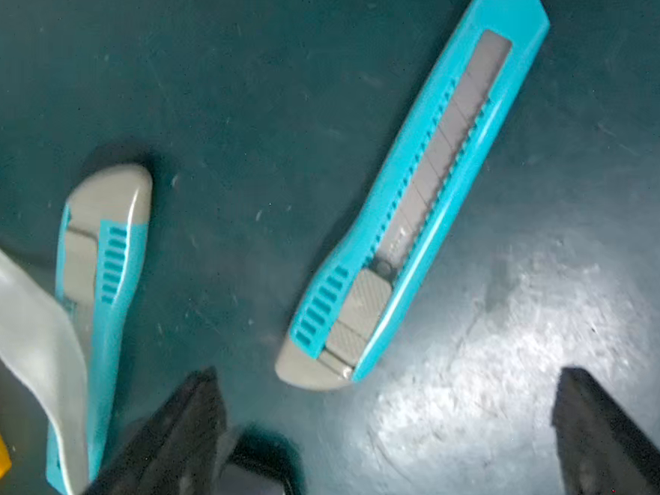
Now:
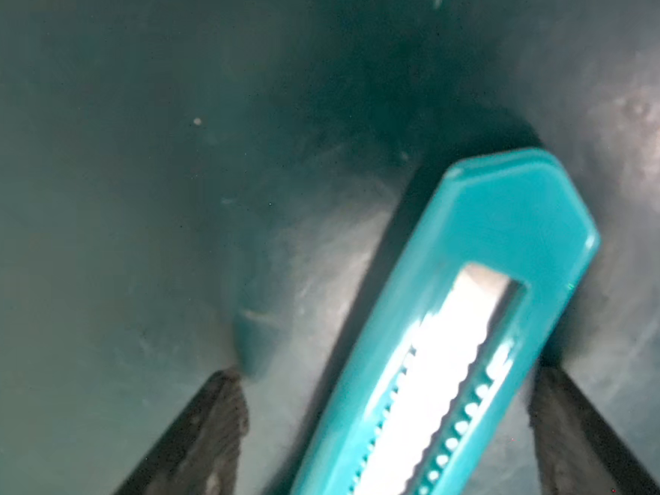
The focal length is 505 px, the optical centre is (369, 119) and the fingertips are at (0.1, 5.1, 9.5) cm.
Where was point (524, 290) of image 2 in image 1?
[513, 47]
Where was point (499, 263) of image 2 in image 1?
[501, 29]
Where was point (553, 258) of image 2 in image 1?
[527, 30]
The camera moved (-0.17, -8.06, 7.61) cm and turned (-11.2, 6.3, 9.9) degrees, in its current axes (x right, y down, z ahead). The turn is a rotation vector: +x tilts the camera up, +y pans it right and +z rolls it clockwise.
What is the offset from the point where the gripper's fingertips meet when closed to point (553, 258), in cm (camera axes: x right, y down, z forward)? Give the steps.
Same point in image 1: (527, 30)
Lens distortion: small
Corrected for the turn = (527, 30) rotated by (11.2, -6.3, -9.9) degrees = (449, -95)
Shift in y = -95 - 258 = -353 px
Pixels from centre = -95 - 119 = -214 px
Depth = (focal length · move down - pixels from centre · move ahead) / shift = (505 · (-8.06) - (-214) · 7.61) / (-353) = (-4070.3 - (-1628.54)) / (-353) = -2441.76 / (-353) = 6.9 cm
Right of the camera = (x - centre x) · depth / focal length = (553 - 369) · 6.9 / 505 = 2.5 cm
Down from the camera = (y - centre y) · depth / focal length = (258 - 119) · 6.9 / 505 = 1.9 cm
From the fingertips = (right, down, depth) - fingertips = (2.5, 1.9, 6.9) - (0.1, 5.1, 9.5) = (2.4, -3.2, -2.6) cm
Between the fingers? no
